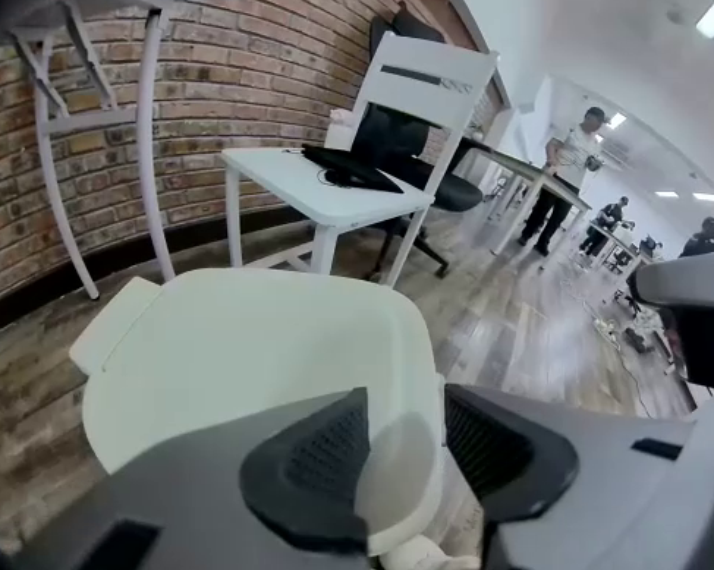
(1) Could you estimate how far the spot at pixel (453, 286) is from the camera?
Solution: 100.2 cm
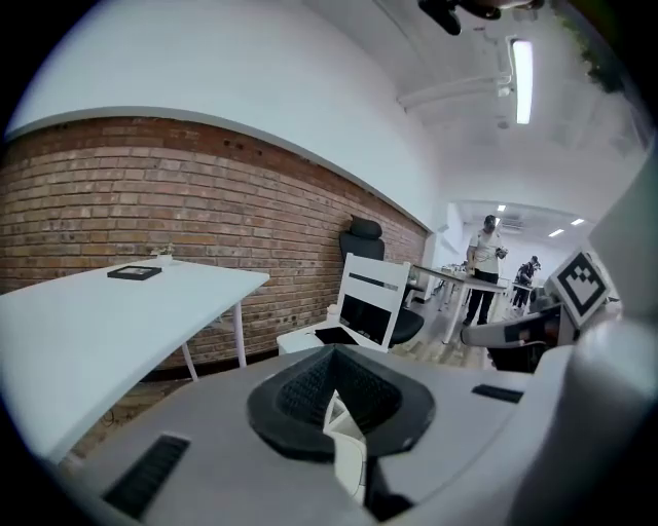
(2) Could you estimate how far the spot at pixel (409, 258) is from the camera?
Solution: 223.3 cm
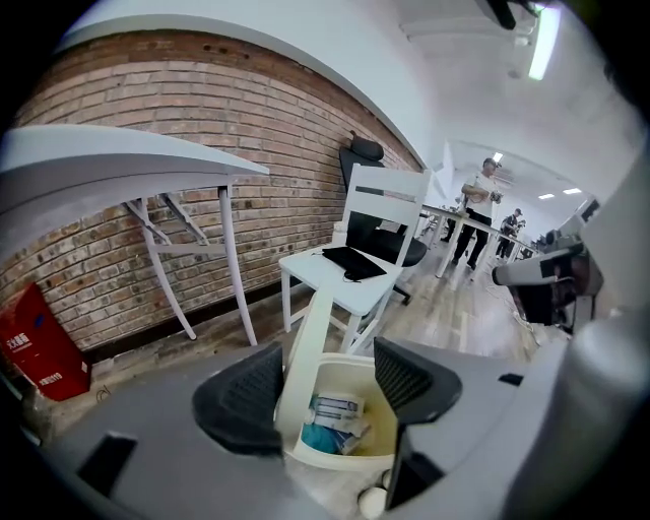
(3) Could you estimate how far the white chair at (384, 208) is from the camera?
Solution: 63.2 cm
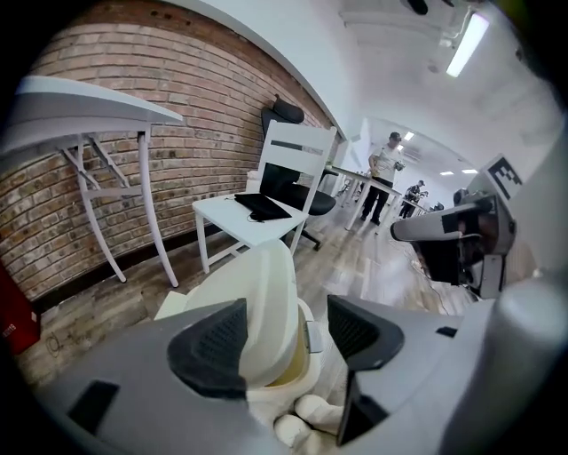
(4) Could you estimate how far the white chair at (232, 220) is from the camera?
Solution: 43.2 cm
